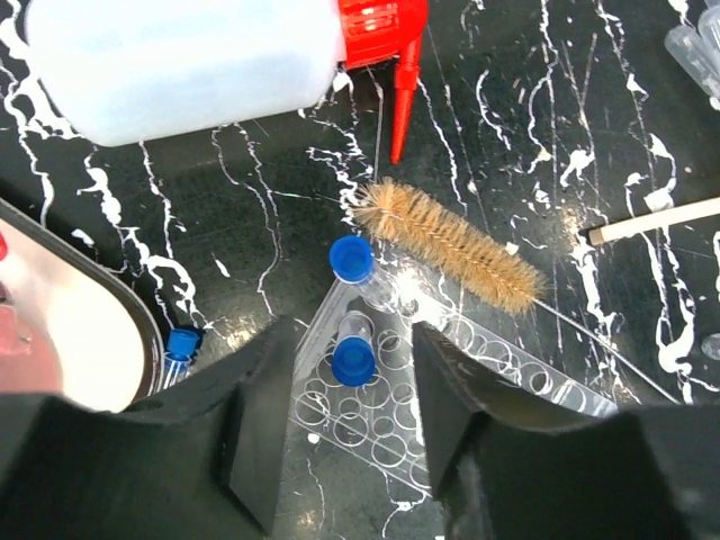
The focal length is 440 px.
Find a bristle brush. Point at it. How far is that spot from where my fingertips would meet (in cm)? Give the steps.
Where the fingertips would meet: at (355, 331), depth ≈ 14.9 cm
Bristle brush: at (450, 241), depth ≈ 19.9 cm
Forward = object depth − fingertip depth = 19.9 − 14.9 = 5.0 cm
Right of the fingertips ≈ 4.2 cm
Down from the fingertips ≈ -3.4 cm
Distance = √(forward² + right² + down²) = √(5.0² + 4.2² + (-3.4)²) = 7.4 cm
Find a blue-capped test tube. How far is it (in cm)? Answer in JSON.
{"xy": [353, 360], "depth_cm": 12.7}
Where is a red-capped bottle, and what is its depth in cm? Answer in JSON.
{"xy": [180, 61], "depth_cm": 16.3}
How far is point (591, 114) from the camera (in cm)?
21.7
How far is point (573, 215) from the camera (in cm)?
21.8
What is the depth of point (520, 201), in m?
0.217
